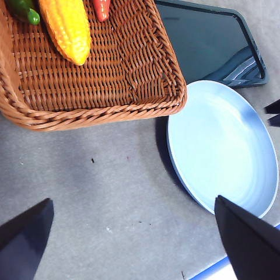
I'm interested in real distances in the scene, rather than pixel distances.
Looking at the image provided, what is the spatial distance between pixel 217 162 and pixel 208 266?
136mm

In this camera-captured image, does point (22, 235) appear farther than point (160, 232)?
No

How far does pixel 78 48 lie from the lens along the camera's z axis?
0.27m

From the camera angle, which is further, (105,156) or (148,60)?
(148,60)

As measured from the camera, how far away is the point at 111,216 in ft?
0.91

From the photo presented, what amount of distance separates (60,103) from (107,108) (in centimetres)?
6.8

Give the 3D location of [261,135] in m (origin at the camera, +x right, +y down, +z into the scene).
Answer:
(0.197, -0.008, 0.436)

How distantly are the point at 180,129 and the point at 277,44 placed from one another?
0.40m

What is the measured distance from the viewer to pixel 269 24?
24.36 inches

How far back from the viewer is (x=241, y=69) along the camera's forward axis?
1.604ft

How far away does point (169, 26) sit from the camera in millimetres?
426

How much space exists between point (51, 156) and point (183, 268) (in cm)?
19.1

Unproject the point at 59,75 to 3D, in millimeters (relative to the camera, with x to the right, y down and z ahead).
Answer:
(-88, -70, 287)

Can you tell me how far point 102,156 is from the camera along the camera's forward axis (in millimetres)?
294

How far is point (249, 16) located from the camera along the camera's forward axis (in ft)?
1.91

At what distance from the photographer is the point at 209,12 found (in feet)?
1.64

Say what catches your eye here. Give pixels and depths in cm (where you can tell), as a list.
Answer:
- carrot (102, 8)
- plate (224, 146): 40.0 cm
- green veg (23, 9): 25.5 cm
- basket (90, 114): 22.8 cm

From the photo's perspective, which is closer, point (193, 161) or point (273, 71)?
point (193, 161)
